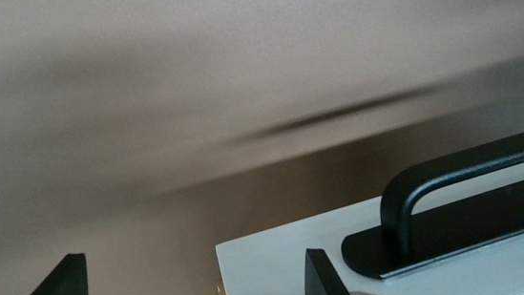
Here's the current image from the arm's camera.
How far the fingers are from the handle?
0.106 metres.
